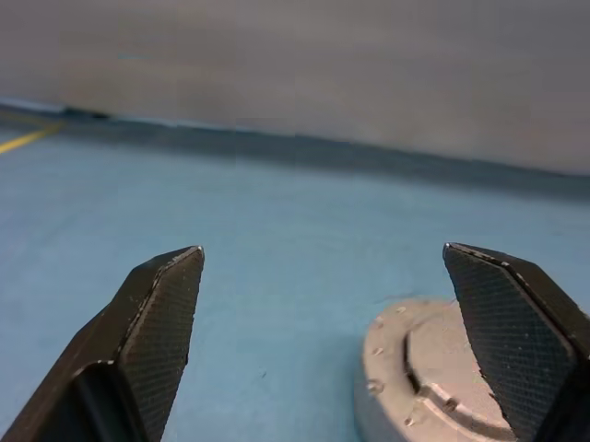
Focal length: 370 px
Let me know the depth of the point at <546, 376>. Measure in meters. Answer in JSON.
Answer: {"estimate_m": 0.065}
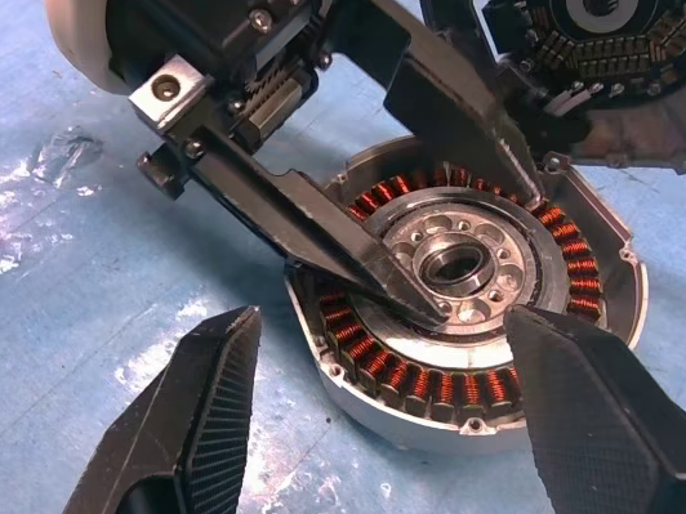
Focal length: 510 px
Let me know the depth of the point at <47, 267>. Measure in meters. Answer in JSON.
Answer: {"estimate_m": 0.179}
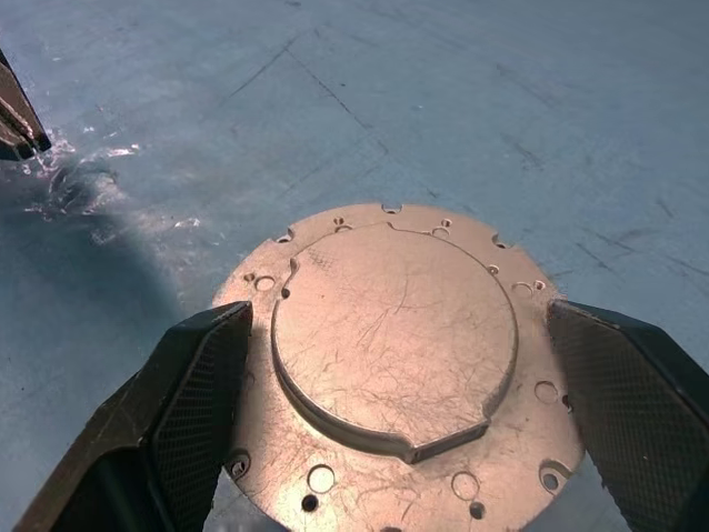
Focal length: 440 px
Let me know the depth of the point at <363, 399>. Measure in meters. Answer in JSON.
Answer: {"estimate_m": 0.083}
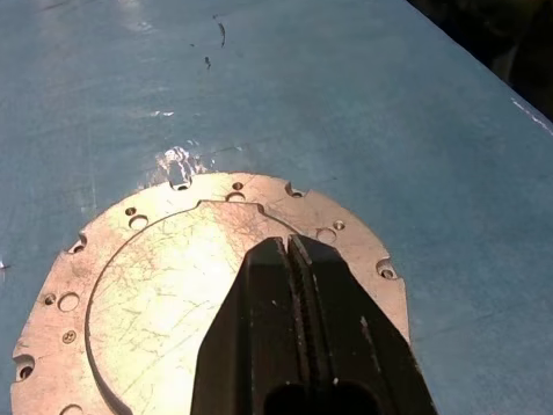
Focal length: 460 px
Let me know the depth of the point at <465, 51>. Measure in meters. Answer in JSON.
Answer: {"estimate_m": 0.248}
